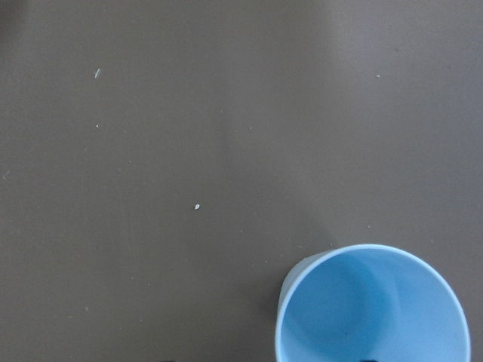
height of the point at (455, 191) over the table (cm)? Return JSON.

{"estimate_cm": 0.0}

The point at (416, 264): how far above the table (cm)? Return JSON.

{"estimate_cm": 5.5}

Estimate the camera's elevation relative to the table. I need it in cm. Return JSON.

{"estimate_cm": 22.7}

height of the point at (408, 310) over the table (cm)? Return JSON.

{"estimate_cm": 4.6}

